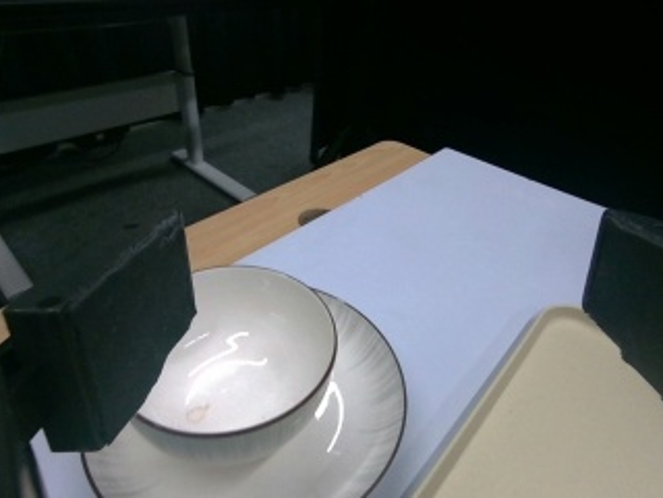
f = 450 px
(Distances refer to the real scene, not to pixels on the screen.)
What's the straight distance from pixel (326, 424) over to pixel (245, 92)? Approximately 240.8 centimeters.
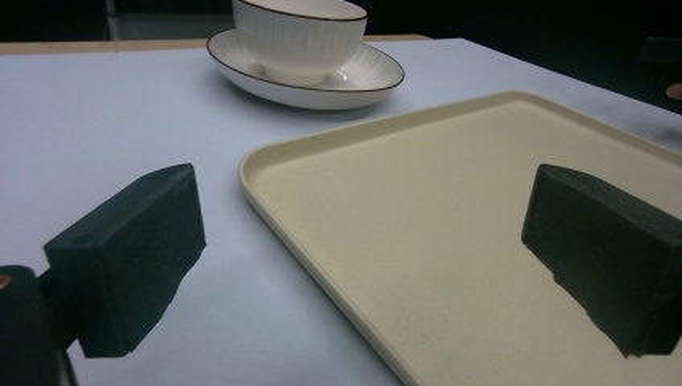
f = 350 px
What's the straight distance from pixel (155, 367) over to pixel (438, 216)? Approximately 15.9 centimeters.
